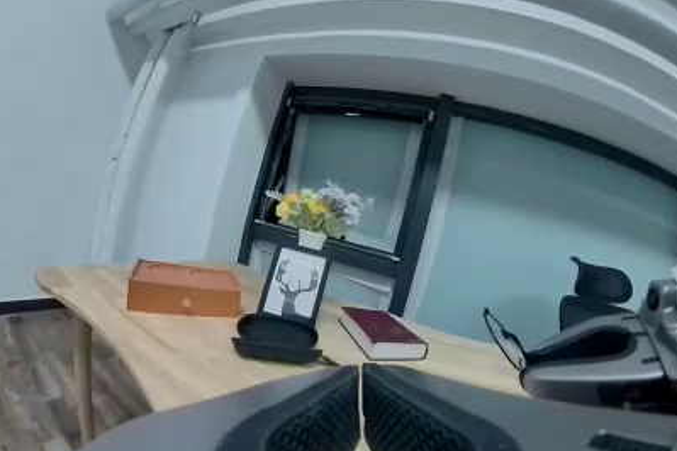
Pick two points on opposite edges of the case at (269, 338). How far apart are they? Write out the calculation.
Real size ≈ 15.8 cm
Edges: (237, 332), (316, 347)
Size in pixels = sqrt((316 - 237)^2 + (347 - 332)^2) = 80 px
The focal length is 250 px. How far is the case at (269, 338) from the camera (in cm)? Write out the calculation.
Distance from the camera = focal length * real size / size in pixels = 250 * 15.8 / 80 = 49.4 cm
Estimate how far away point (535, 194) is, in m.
1.129
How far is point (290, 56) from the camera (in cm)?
109.7
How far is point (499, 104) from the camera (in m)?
1.078
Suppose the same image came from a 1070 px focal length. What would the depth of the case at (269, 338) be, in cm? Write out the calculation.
Distance from the camera = focal length * real size / size in pixels = 1070 * 15.8 / 80 = 211.3 cm
